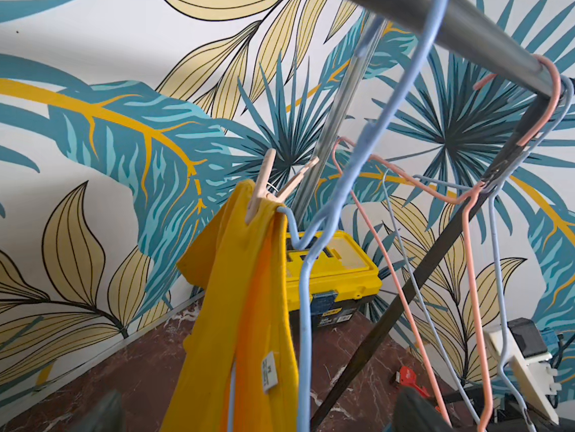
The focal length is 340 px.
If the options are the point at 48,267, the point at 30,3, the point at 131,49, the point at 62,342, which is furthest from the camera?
the point at 62,342

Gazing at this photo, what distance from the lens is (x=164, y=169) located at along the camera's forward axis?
509mm

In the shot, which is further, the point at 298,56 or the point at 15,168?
the point at 298,56

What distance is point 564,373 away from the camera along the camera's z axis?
0.766 meters

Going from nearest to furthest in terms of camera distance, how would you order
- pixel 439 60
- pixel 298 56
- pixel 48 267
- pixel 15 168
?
1. pixel 15 168
2. pixel 48 267
3. pixel 298 56
4. pixel 439 60

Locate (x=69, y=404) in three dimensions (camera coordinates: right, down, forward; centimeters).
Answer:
(-34.4, 27.6, 51.7)

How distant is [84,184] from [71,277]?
14.4cm

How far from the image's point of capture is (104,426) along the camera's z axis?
0.080 m

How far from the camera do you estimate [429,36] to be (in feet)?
0.305

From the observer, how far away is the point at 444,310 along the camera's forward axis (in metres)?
0.866

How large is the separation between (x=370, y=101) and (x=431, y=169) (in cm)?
20.6

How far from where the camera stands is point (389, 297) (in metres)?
0.938

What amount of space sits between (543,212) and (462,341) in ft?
1.106

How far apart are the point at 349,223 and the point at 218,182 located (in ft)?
1.416

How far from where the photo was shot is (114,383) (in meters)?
0.565

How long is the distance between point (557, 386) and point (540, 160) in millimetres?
458

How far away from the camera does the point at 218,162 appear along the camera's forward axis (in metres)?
0.613

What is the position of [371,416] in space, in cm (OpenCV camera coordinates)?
(16.5, 37.7, 71.7)

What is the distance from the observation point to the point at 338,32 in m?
0.711

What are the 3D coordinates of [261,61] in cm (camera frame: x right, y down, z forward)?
(-4.5, -24.3, 56.8)

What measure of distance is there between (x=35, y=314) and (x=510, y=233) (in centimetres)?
86.2

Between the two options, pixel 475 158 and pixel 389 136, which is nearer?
pixel 475 158

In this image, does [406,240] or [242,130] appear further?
[406,240]
